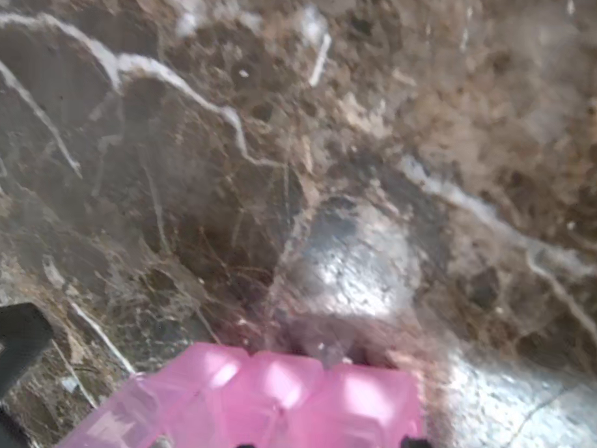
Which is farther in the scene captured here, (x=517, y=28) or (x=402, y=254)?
(x=402, y=254)

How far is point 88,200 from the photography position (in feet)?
0.596

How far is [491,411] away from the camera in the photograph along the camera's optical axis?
0.358 ft

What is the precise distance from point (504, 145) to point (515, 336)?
43 millimetres

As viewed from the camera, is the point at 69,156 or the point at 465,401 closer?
the point at 465,401

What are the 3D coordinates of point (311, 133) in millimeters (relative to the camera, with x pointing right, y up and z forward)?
(4, 23, 119)

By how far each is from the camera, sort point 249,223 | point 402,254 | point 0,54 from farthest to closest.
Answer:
point 0,54 > point 249,223 > point 402,254

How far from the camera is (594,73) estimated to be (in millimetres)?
81

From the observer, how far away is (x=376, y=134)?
0.108 m

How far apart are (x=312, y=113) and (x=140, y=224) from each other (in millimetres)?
85

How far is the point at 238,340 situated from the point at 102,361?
0.289 feet

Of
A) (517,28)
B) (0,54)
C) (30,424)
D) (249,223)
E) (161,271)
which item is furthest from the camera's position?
(30,424)

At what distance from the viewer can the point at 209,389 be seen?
141 millimetres

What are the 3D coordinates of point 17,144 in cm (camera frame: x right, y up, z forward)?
(-12.1, 3.3, 20.0)

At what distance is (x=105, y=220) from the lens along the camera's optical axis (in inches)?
7.03

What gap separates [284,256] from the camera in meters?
0.134

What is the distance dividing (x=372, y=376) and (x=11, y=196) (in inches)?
7.35

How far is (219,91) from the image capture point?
0.132m

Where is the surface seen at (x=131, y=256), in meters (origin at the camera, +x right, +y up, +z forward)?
(-0.064, -0.011, 0.175)

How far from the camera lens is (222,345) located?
0.511ft

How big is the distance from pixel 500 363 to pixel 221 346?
0.297 feet

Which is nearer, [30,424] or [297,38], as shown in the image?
[297,38]

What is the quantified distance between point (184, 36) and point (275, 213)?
0.057m
